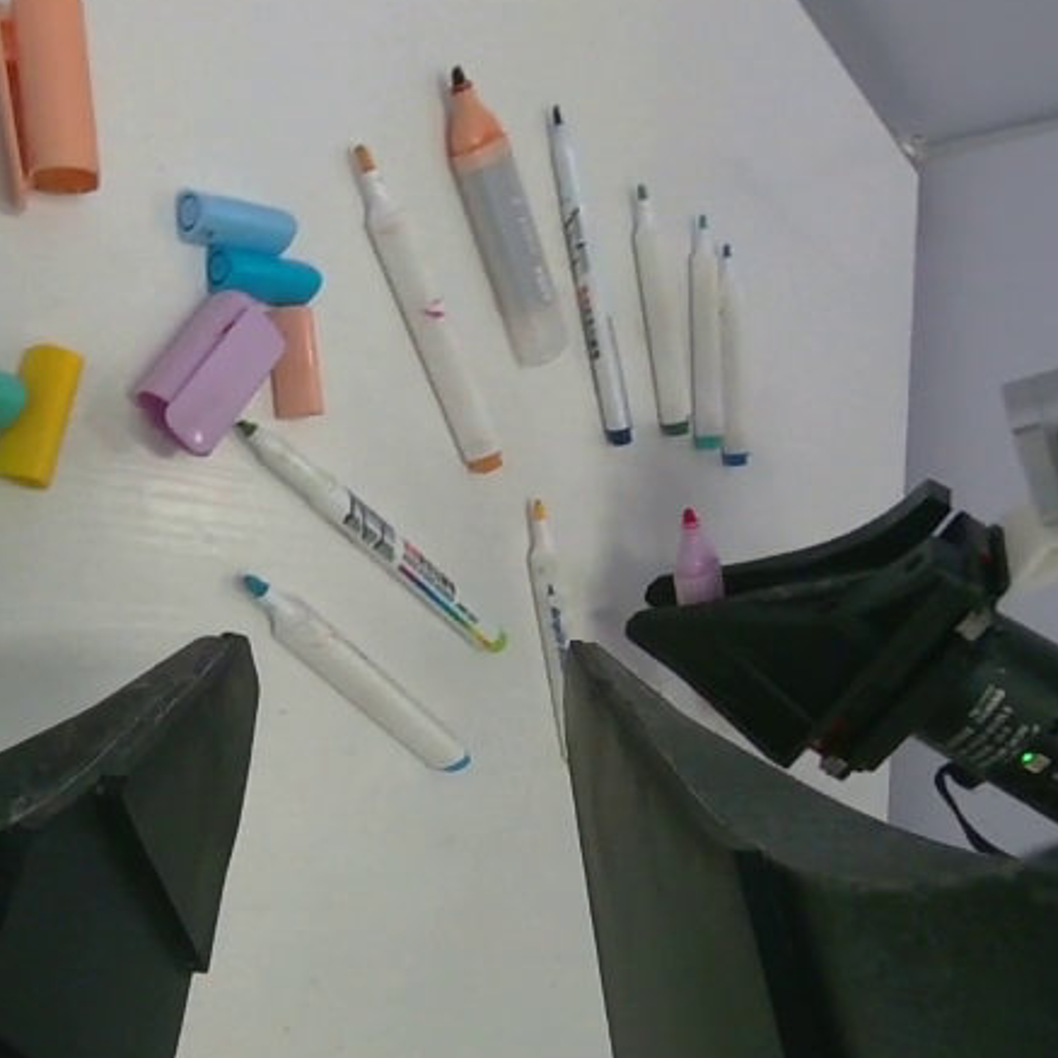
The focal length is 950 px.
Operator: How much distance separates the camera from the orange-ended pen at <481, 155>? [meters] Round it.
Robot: The range from the camera to the orange-ended pen at <481, 155> is 0.31 meters.
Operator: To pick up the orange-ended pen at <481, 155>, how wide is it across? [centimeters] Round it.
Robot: The estimated width of the orange-ended pen at <481, 155> is 2 centimeters.
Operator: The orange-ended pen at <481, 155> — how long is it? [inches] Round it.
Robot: The longest measurement of the orange-ended pen at <481, 155> is around 4 inches.
